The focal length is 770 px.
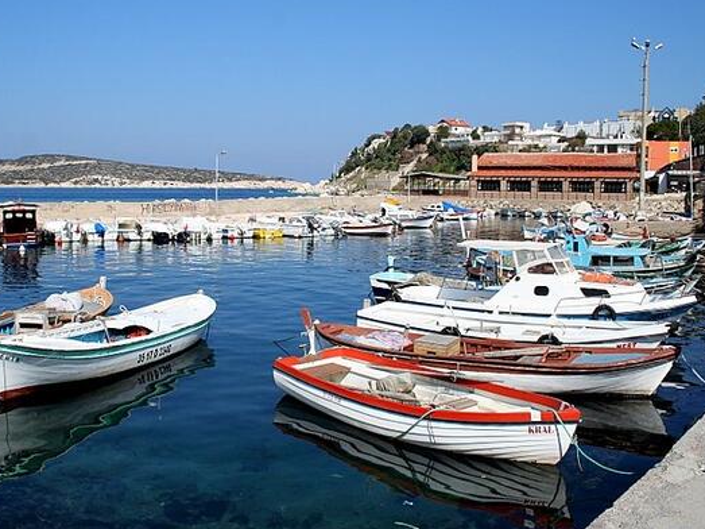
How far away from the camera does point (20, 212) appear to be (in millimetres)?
47455

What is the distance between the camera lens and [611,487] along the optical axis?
461 inches

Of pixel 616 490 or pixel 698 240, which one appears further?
pixel 698 240

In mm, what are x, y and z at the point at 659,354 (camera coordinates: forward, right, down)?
(14977, 5861, 1713)

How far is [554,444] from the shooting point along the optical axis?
38.6ft

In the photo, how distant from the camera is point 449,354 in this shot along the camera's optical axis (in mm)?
15616

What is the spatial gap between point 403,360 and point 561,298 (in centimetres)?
656

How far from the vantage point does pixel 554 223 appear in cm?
6188

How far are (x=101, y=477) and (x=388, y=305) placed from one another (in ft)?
33.3

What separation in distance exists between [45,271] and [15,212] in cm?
1257

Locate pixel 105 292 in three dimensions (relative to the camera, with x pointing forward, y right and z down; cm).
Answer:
(2177, -708, 79)

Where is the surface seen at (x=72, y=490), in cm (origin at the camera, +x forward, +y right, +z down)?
(1138, -421, 340)

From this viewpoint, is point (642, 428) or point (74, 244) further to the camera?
point (74, 244)

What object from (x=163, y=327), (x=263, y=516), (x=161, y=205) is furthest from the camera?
(x=161, y=205)

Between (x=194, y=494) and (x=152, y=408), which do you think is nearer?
(x=194, y=494)

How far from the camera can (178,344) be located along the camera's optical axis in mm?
19021

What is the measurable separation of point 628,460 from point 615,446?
2.08 feet

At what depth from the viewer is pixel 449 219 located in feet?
263

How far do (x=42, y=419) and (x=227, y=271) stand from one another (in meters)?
22.9

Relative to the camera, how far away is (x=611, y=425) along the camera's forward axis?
14.5 m

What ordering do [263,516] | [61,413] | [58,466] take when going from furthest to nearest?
[61,413] → [58,466] → [263,516]

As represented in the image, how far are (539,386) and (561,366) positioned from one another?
0.57 m

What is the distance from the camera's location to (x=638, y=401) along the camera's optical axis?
1573 centimetres
